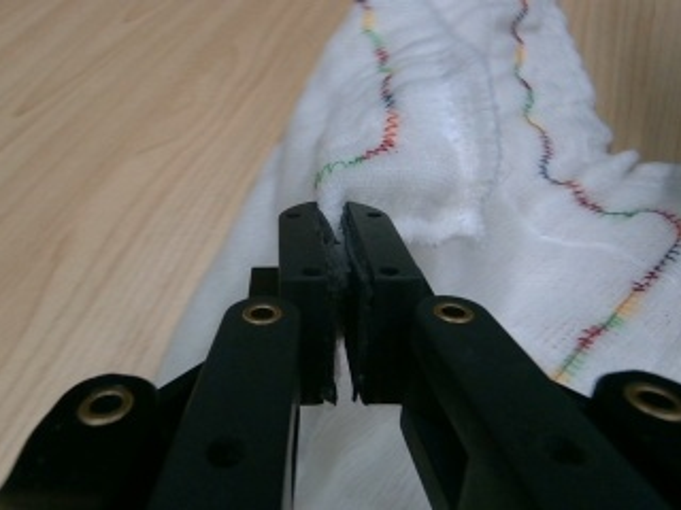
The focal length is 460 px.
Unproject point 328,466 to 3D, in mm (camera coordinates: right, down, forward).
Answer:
(-4, 59, 129)

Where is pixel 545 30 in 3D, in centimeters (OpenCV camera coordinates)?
(9.5, -10.5, 22.4)

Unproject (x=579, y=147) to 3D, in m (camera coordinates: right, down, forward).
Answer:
(0.095, -0.043, 0.193)

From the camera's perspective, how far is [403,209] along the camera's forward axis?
0.159 m

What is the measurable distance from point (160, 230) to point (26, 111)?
0.308 ft

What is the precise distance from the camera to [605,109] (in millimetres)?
215

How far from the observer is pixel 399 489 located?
0.128 metres

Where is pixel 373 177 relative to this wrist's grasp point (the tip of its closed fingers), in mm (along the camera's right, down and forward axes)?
(11, -28, 46)

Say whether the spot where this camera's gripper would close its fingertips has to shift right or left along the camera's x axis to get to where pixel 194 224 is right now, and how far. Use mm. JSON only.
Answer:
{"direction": "left", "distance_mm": 54}

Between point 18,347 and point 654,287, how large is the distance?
20.5 cm

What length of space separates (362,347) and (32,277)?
12.8 centimetres

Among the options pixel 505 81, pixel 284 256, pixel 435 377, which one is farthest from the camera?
pixel 505 81

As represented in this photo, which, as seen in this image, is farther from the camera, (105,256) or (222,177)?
(222,177)

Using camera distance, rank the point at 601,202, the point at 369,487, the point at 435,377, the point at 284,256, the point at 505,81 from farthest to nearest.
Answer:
the point at 505,81 > the point at 601,202 > the point at 369,487 > the point at 284,256 > the point at 435,377

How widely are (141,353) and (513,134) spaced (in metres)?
0.163

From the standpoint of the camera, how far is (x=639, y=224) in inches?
6.80

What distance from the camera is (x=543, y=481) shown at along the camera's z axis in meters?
0.049

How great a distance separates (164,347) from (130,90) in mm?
126

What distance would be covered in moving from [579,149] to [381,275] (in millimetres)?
146

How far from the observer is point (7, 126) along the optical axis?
18.5 cm

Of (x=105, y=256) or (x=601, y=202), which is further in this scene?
(x=601, y=202)

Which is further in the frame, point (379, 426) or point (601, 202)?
point (601, 202)

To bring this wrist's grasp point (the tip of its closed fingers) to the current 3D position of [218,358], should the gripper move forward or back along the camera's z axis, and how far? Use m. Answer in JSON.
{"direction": "back", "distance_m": 0.047}

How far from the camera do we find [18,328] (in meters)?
0.141

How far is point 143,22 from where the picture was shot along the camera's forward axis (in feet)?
0.748

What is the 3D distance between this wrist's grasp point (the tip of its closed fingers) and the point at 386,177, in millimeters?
58

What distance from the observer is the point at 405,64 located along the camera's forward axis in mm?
188
